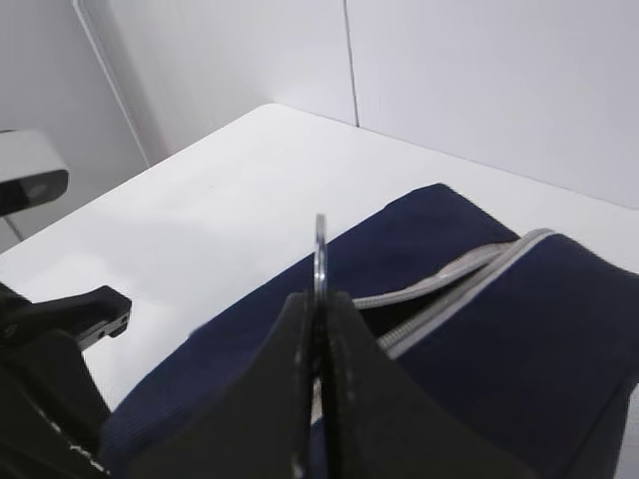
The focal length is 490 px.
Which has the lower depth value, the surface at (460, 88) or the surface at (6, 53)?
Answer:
The surface at (460, 88).
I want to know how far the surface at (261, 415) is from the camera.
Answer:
Maybe 6.9 cm.
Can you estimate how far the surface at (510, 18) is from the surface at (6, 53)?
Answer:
roughly 105.2 cm
